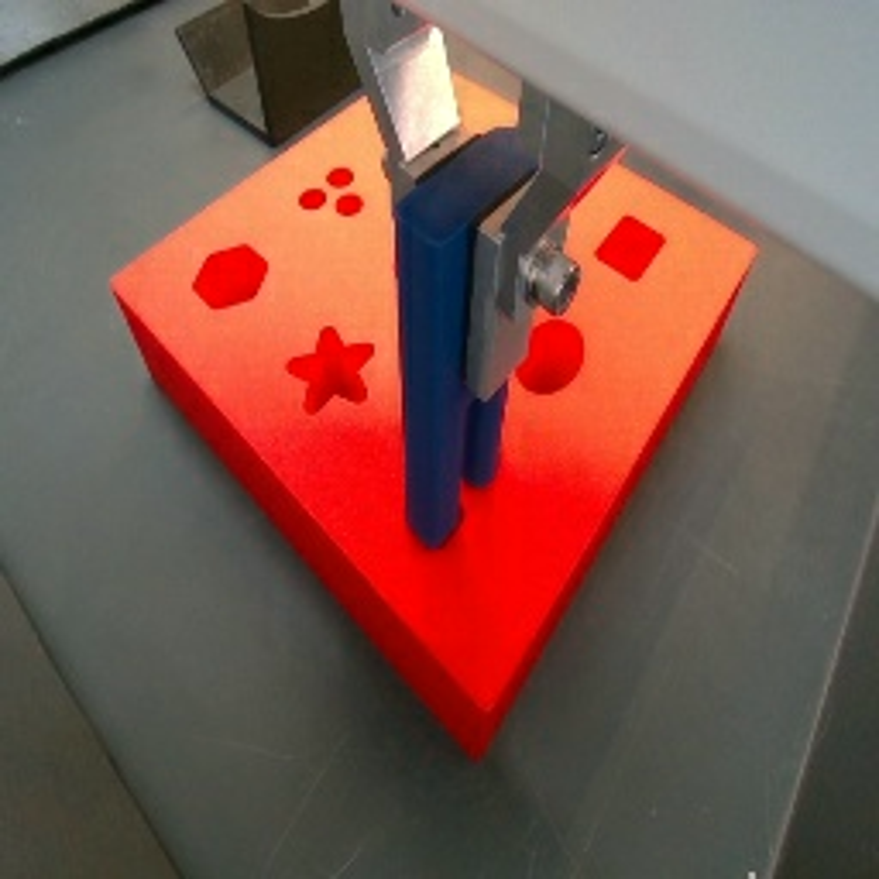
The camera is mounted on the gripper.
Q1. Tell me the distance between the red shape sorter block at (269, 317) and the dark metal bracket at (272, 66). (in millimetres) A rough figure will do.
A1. 200

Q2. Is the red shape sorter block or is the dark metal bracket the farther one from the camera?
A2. dark metal bracket

